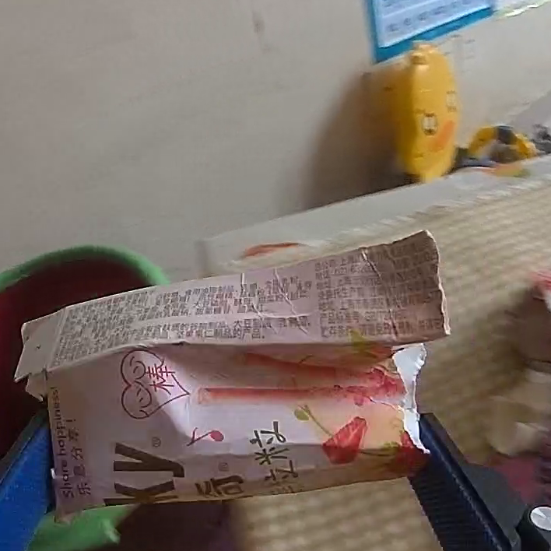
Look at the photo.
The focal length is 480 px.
<question>Guess how far the torn pink-and-white carton seen at column 275, row 378 is from the lens.</question>
<answer>About 9.8 centimeters</answer>
<question>open gripper how much for the torn pink-and-white carton seen at column 275, row 378?</question>
<answer>About 5.0 centimeters</answer>
